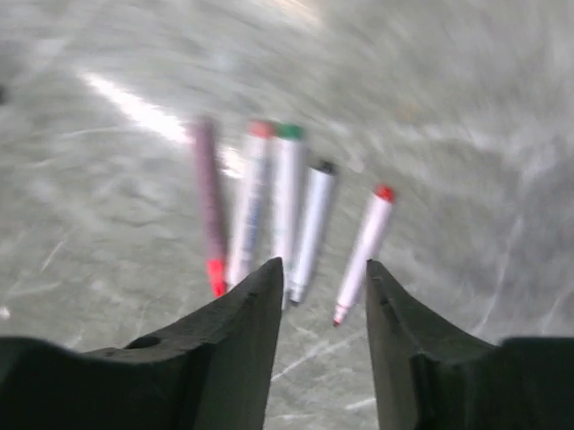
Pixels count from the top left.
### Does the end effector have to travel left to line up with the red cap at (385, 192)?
No.

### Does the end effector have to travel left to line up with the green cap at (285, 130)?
Yes.

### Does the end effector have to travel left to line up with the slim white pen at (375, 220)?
No.

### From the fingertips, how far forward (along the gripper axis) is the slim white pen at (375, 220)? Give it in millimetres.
About 56 mm.

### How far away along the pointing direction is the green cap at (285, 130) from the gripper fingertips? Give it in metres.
Looks like 0.088 m.

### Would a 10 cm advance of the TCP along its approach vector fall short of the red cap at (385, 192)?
No.

